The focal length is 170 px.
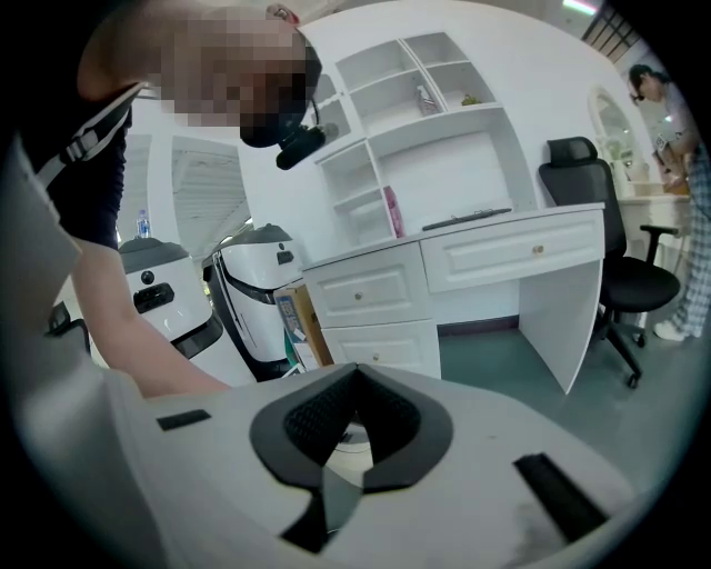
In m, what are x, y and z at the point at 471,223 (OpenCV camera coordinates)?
(0.288, -0.135, 0.351)

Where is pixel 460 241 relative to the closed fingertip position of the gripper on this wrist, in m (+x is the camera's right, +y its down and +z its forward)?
(0.273, -0.146, 0.267)

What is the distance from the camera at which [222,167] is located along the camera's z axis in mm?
1981

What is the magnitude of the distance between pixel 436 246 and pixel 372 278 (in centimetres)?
19.5

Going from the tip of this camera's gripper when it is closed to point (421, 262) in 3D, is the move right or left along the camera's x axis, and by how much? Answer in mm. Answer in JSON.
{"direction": "right", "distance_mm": 184}

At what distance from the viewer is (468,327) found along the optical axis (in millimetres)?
1046

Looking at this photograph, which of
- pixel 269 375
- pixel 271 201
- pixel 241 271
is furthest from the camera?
pixel 271 201

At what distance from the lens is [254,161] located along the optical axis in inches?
56.22

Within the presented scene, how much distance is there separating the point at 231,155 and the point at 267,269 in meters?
1.995

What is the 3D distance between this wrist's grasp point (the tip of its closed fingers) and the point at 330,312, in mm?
478

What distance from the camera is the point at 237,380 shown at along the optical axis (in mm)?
647

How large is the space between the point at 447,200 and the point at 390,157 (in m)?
0.453

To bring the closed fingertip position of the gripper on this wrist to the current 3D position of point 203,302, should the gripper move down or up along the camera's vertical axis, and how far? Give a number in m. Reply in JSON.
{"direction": "down", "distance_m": 0.061}

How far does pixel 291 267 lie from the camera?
1173mm

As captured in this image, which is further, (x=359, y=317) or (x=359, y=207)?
(x=359, y=207)

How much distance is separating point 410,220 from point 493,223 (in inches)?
27.73

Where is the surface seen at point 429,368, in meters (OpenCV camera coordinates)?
(0.254, 0.306, 0.499)

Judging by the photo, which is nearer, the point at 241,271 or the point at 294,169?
the point at 241,271

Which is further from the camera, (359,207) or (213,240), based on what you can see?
(213,240)

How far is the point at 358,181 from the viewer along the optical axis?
1.032 m

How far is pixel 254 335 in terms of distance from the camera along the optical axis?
3.173 ft

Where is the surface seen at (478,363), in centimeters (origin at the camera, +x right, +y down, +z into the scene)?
(73.4, 50.8, 79.3)

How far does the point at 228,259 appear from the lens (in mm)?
913

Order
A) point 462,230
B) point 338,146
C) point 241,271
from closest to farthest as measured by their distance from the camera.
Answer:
1. point 462,230
2. point 338,146
3. point 241,271

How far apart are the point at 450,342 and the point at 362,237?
38.88 inches

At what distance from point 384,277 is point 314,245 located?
1.036 m

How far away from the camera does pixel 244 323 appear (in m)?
0.966
